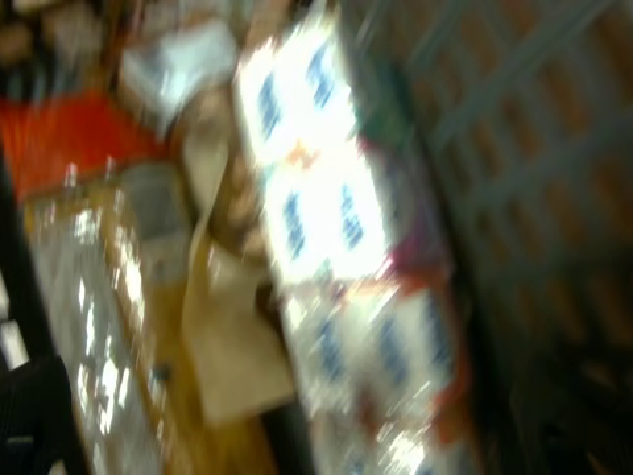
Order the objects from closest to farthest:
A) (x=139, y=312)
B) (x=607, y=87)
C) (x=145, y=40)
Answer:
(x=607, y=87) → (x=139, y=312) → (x=145, y=40)

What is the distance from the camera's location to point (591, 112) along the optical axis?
133 mm

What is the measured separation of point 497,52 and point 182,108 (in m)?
0.147

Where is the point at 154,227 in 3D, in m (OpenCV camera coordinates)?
(-0.080, -0.005, 0.208)

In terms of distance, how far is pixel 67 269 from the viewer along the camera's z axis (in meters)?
0.201

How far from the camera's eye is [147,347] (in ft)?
0.651

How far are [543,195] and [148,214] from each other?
0.563ft

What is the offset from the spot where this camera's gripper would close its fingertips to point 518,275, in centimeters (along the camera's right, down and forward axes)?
(8.4, -2.0, 7.4)

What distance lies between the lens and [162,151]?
215 mm

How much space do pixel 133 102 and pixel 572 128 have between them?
0.195 metres

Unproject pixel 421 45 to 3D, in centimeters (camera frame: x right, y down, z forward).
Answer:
(4.5, -8.3, 18.7)

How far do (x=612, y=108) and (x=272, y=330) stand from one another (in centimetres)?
15.7

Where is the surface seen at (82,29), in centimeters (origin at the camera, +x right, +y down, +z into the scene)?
(-12.2, -10.8, 21.3)

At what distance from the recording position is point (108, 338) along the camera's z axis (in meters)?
0.198

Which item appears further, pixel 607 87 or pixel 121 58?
pixel 121 58

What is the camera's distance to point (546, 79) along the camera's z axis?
143 mm

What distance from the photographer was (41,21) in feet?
0.665

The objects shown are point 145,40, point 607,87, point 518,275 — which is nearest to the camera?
point 607,87

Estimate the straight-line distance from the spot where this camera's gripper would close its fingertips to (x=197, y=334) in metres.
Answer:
0.118

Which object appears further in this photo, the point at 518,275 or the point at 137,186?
the point at 137,186

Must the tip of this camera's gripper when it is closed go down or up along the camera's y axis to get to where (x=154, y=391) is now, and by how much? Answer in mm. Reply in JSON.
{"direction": "down", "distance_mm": 38}

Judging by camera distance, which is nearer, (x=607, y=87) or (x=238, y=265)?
(x=607, y=87)

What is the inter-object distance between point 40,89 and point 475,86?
22.7 centimetres

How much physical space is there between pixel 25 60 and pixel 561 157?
25.5 cm

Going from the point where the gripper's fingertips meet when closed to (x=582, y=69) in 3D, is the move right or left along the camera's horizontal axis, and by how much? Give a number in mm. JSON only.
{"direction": "right", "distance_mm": 86}

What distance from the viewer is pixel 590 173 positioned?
137 mm

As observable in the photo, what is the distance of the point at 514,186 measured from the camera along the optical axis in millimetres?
163
